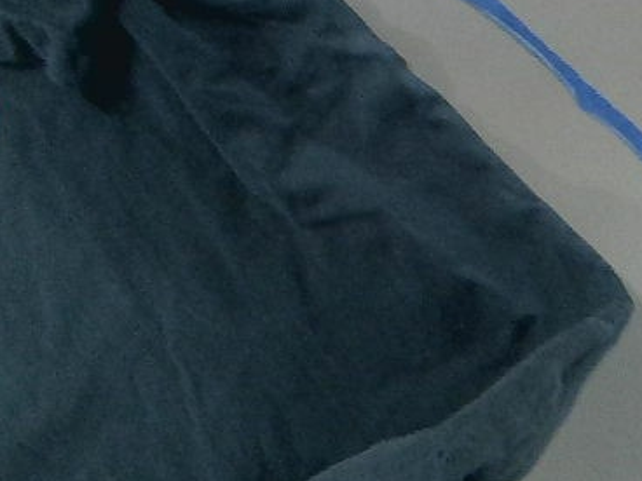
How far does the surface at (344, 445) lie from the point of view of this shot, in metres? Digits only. 0.355
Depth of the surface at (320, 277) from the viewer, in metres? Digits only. 0.343
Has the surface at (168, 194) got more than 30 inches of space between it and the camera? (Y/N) N
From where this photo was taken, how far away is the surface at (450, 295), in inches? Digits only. 12.9
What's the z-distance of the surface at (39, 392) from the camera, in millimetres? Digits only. 386
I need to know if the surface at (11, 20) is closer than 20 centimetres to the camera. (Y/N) N
